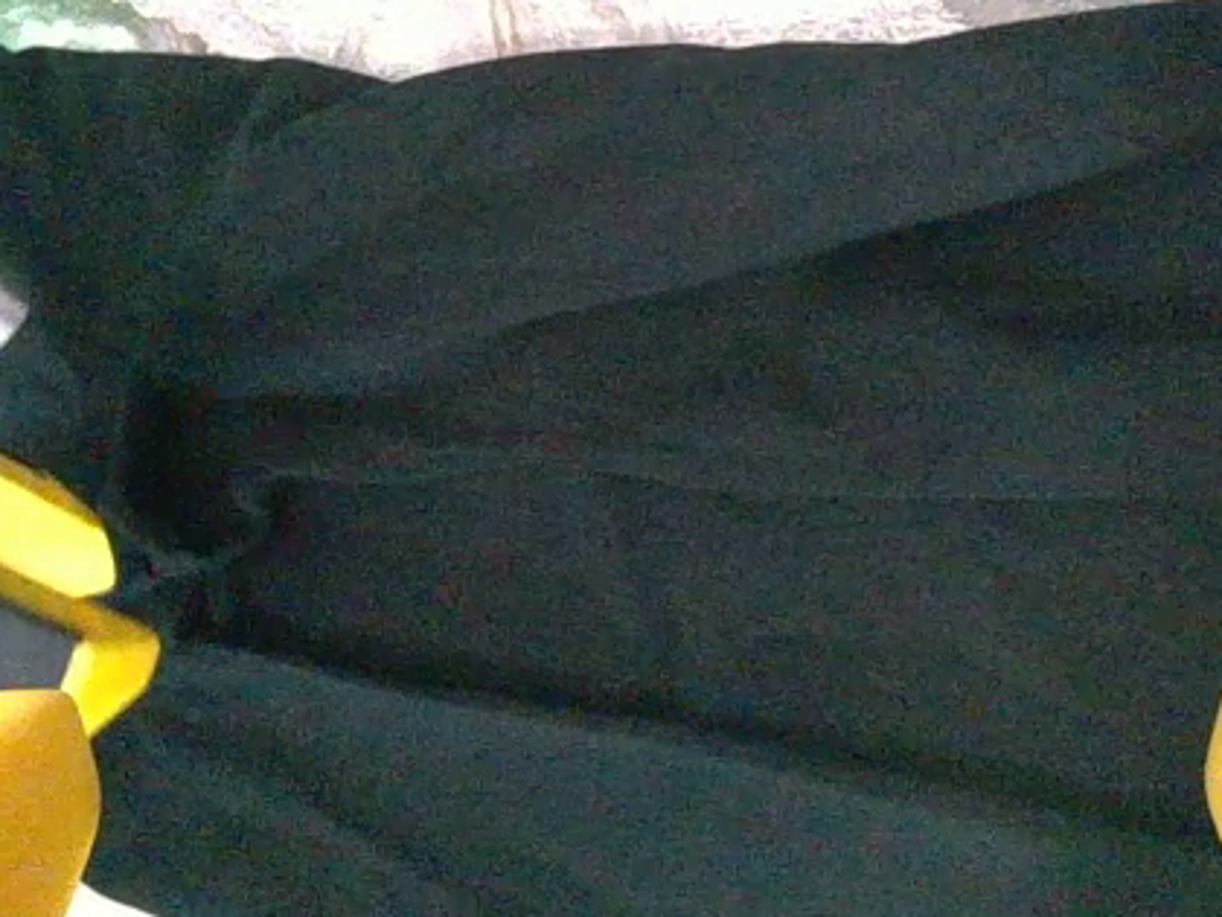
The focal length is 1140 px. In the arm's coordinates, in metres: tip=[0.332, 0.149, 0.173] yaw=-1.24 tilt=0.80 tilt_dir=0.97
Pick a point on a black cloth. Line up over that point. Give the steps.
Black cloth: at (717, 507)
Going straight down, the gripper lands at: (1067, 595)
Offset right in the image ≈ -0.076 m
Offset up in the image ≈ 0.018 m
Image right, in the arm's axes = (cos(yaw), sin(yaw)) = (cos(-1.24), sin(-1.24)) = (0.325, -0.946)
Image up, in the arm's axes = (-sin(yaw), cos(yaw)) = (0.946, 0.325)
Move = offset right · image right + offset up · image up = -0.076 · (0.325, -0.946) + 0.018 · (0.946, 0.325) = (-0.008, 0.078) m
New position = tip + move = (0.332, 0.149) + (-0.008, 0.078) = (0.324, 0.227) m
Length of the move = √((-0.008)² + 0.078²) = 0.078 m
Lined up to begin with (within 0.02 m)? 0.078 ≥ 0.02, so no
